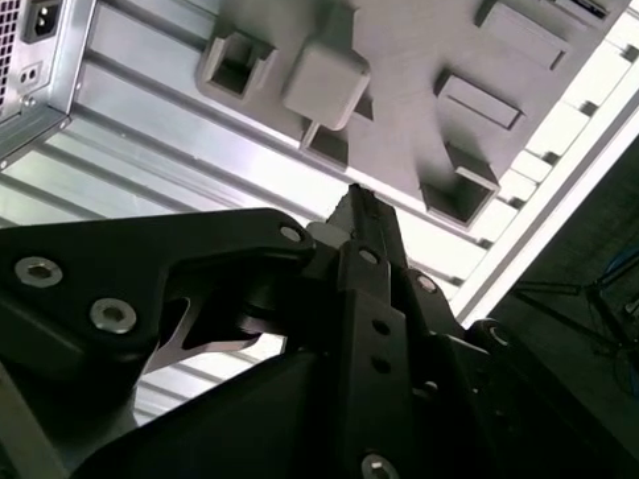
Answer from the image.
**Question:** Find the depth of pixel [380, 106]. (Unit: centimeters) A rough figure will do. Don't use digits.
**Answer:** thirty-five centimetres

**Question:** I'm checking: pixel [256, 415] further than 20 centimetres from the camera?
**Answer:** no

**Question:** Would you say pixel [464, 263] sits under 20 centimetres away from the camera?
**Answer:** no

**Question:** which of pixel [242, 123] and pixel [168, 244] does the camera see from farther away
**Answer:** pixel [242, 123]

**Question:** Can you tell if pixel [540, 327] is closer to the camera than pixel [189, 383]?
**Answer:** no

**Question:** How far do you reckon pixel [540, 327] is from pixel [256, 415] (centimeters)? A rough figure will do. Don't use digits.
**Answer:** one hundred fifty-four centimetres

